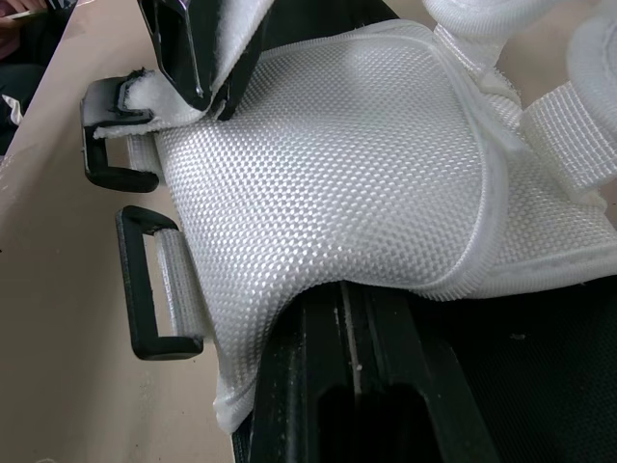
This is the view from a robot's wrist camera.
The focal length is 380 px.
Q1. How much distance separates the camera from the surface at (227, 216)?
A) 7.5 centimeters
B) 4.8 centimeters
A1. A

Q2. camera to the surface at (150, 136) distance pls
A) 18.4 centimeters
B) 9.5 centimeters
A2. B

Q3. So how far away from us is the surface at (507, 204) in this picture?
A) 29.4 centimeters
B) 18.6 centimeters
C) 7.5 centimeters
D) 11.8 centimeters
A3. C

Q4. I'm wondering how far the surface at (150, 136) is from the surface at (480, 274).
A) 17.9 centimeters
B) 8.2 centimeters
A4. B

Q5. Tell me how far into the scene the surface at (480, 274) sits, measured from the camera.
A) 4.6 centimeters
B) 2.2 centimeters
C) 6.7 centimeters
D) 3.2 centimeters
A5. C

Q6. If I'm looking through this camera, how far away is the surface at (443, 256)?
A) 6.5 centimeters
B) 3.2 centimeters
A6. A

